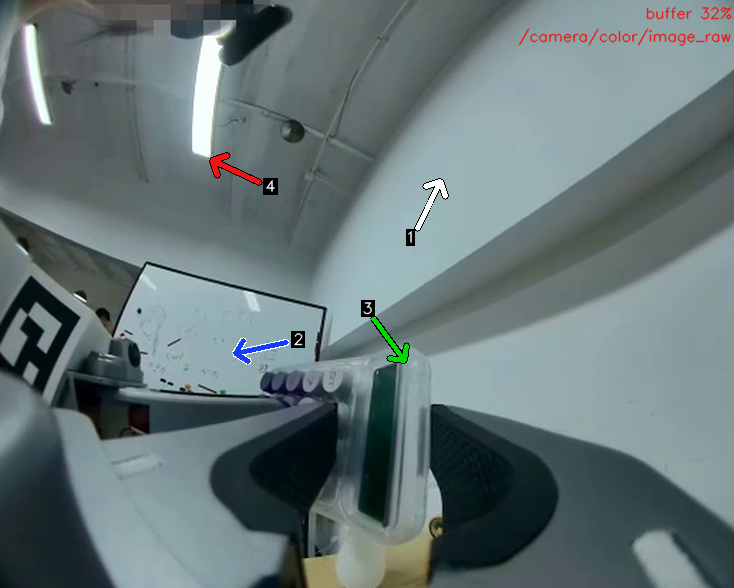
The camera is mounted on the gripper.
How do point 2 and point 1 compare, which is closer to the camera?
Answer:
point 1
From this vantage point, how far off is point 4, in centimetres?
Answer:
192.5
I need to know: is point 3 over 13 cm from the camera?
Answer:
Nope
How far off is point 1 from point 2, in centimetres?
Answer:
118.6
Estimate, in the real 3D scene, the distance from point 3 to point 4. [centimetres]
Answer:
296.4
